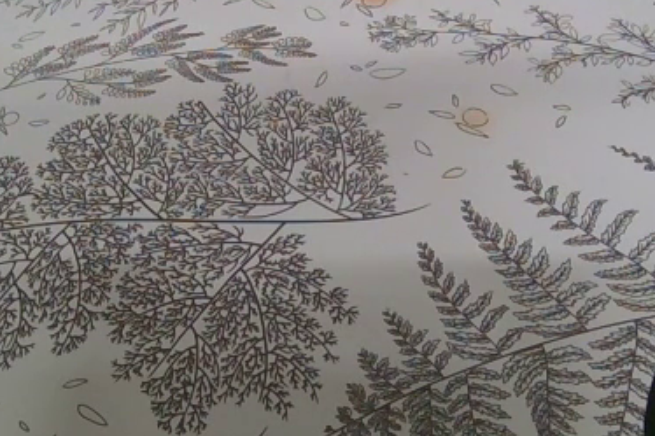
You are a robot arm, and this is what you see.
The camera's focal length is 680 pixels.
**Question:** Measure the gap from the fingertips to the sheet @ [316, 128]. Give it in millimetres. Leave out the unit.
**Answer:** 121

